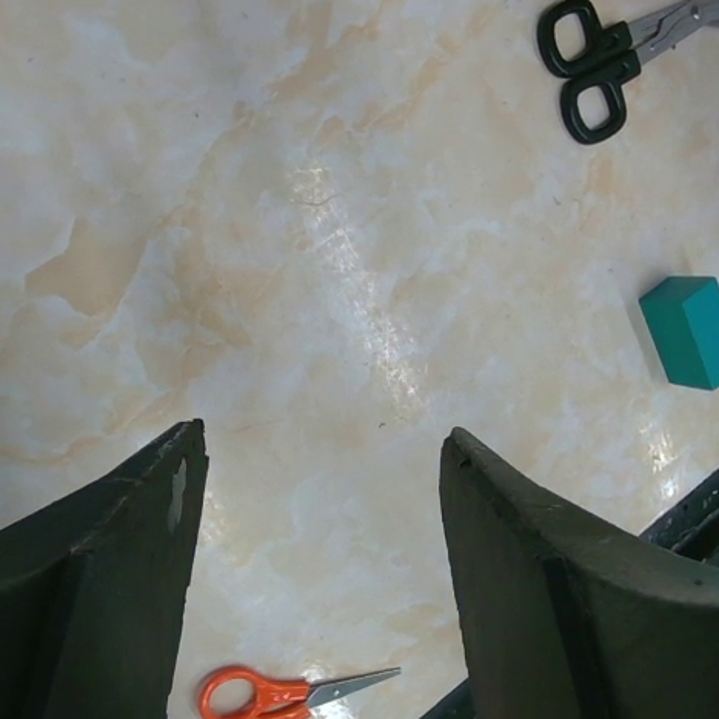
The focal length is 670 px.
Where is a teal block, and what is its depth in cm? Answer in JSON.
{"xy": [684, 311], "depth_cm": 30.5}
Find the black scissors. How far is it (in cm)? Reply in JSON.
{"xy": [621, 46], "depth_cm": 29.8}
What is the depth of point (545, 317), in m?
0.305
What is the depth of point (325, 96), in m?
0.254
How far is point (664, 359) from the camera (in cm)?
33.3
